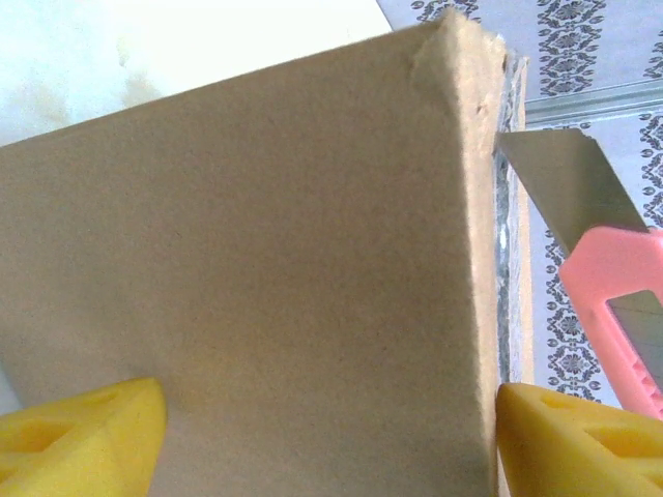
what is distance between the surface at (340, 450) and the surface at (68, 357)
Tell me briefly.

Looks like 7.9 cm.

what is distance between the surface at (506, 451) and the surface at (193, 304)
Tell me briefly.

Looks like 7.5 cm.

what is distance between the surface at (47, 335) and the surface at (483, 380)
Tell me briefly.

Looks like 11.3 cm.

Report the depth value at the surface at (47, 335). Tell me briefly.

About 11.2 cm.

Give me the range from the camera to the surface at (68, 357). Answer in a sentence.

That's 11.1 cm.

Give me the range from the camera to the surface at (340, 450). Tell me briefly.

8.5 cm or so.

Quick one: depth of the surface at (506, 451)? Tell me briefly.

Somewhere near 8.8 cm.

